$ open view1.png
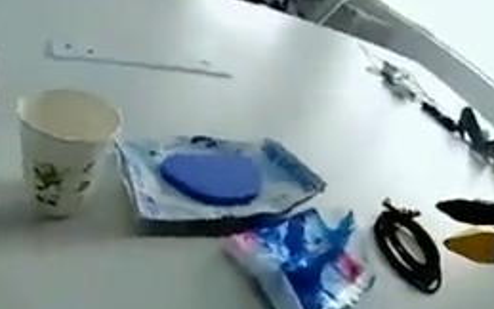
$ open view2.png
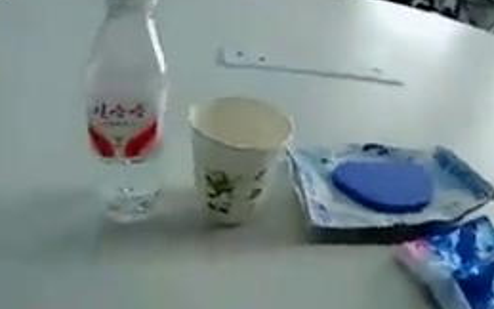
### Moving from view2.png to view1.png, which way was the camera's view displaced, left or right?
right

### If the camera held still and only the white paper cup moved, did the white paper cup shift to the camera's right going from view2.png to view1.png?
no

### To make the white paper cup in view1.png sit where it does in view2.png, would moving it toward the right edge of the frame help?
yes

